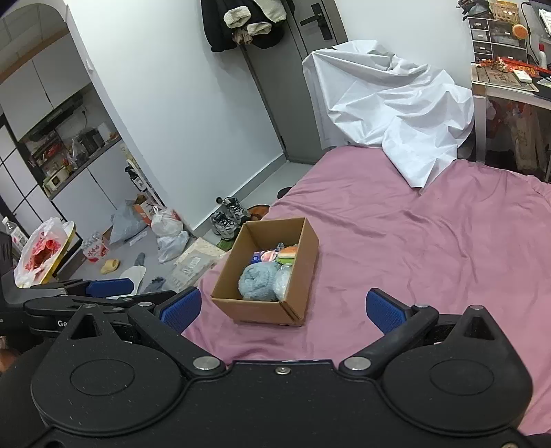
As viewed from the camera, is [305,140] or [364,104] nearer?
[364,104]

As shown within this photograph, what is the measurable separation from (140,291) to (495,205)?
1.759 meters

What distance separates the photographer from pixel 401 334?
0.069 m

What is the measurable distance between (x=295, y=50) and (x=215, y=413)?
5.137ft

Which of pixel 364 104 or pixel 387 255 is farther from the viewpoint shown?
pixel 364 104

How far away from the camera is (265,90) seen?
1.606m

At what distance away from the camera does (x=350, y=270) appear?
1.610 feet

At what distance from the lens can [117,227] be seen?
193.1cm

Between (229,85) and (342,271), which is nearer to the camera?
(342,271)

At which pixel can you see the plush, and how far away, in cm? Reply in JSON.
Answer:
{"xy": [257, 281], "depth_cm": 47.5}

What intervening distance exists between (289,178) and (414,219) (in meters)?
1.330

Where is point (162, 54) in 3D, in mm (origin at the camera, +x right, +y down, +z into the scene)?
(-682, -975, 1090)

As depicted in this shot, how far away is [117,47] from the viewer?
0.895 metres

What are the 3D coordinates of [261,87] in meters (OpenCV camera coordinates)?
(-0.146, -0.975, 1.599)

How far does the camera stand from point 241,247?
563 millimetres

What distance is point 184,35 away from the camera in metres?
1.121

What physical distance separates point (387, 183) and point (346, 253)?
0.246 m

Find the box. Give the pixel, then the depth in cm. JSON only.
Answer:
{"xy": [261, 310], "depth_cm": 42.2}

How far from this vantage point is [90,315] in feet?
0.229
